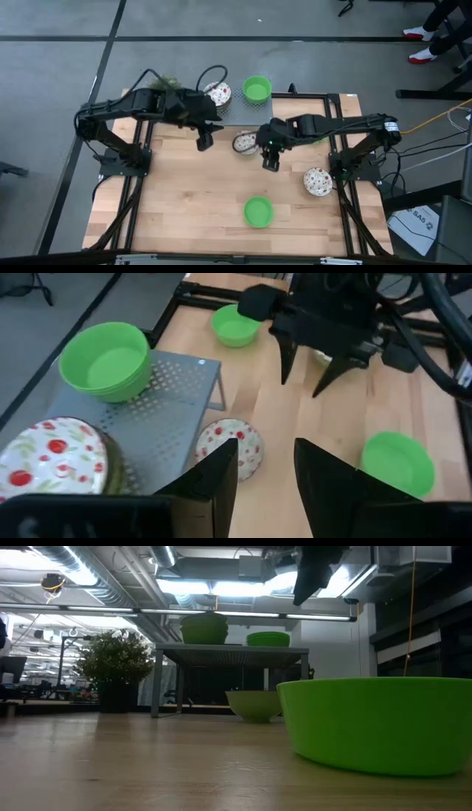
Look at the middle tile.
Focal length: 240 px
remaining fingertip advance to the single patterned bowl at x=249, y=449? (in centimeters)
31.3 centimeters.
